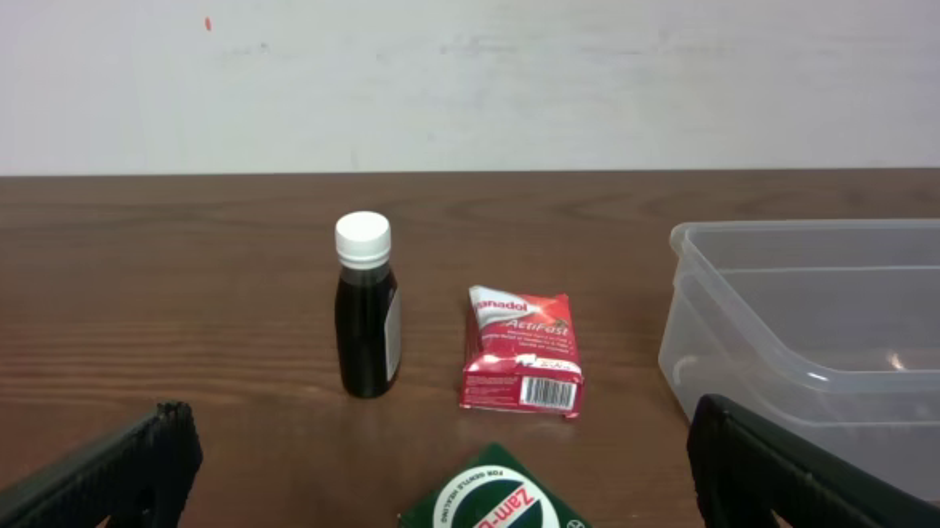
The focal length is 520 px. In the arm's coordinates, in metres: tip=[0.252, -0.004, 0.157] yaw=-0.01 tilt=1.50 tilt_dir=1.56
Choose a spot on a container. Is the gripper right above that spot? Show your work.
Container: at (803, 327)
Going straight down, the gripper lands: below the image
Offset right in the image ~ 0.245 m
Offset up in the image ~ 0.195 m
Image right, in the arm's axes = (cos(yaw), sin(yaw)) = (cos(-0.01), sin(-0.01)) = (1.000, -0.010)
Image up, in the arm's axes = (-sin(yaw), cos(yaw)) = (0.010, 1.000)
Move = offset right * image right + offset up * image up = 0.245 * (1.000, -0.010) + 0.195 * (0.010, 1.000) = (0.247, 0.193) m
New position = tip + move = (0.252, -0.004) + (0.247, 0.193) = (0.499, 0.189) m
Length of the move = sqrt(0.247**2 + 0.193**2) = 0.313 m
Lined up (within 0.02 m)? 0.313 >= 0.02, so no
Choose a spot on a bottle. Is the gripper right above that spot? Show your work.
Bottle: at (369, 288)
Going straight down, the gripper lands: below the image
Offset right in the image ~ -0.031 m
Offset up in the image ~ 0.167 m
Image right, in the arm's axes = (cos(yaw), sin(yaw)) = (cos(-0.01), sin(-0.01)) = (1.000, -0.010)
Image up, in the arm's axes = (-sin(yaw), cos(yaw)) = (0.010, 1.000)
Move = offset right * image right + offset up * image up = -0.031 * (1.000, -0.010) + 0.167 * (0.010, 1.000) = (-0.029, 0.167) m
New position = tip + move = (0.252, -0.004) + (-0.029, 0.167) = (0.223, 0.163) m
Length of the move = sqrt((-0.029)**2 + 0.167**2) = 0.169 m
Lined up (within 0.02 m)? 0.169 >= 0.02, so no
